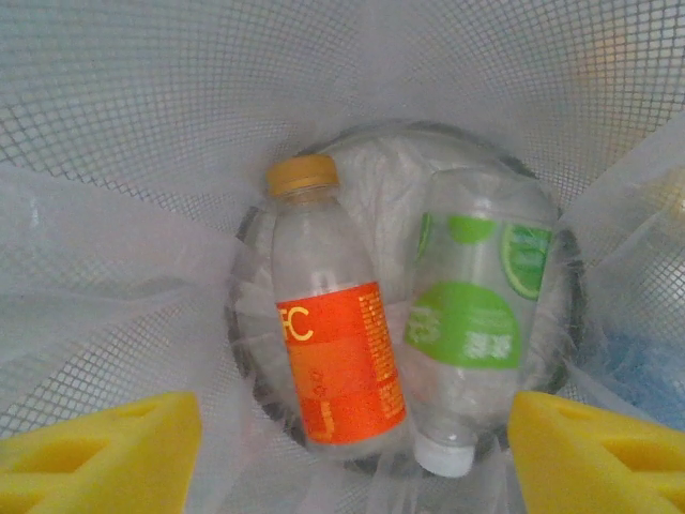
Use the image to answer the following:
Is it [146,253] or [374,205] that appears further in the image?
[374,205]

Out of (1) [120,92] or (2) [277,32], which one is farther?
(2) [277,32]

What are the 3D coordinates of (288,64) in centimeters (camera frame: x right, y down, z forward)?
(-2.2, -7.0, 15.3)

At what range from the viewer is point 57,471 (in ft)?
0.230

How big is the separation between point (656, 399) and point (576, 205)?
100 mm

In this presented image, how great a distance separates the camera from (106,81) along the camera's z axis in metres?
0.107

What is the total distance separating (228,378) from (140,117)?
0.172m

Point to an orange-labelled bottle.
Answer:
[337, 364]

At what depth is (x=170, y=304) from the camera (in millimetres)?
190

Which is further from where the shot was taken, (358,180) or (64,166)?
(358,180)

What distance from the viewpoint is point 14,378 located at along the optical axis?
0.109 m

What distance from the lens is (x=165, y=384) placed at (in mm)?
187

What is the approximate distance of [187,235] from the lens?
18.5cm

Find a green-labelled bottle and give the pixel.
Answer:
(471, 332)

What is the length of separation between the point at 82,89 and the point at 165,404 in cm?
8.0

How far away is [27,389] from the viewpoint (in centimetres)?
11.4

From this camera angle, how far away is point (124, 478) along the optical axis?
0.065 metres

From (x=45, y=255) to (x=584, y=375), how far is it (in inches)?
9.78

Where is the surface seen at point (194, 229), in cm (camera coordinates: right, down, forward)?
(-6.9, -1.3, 18.8)
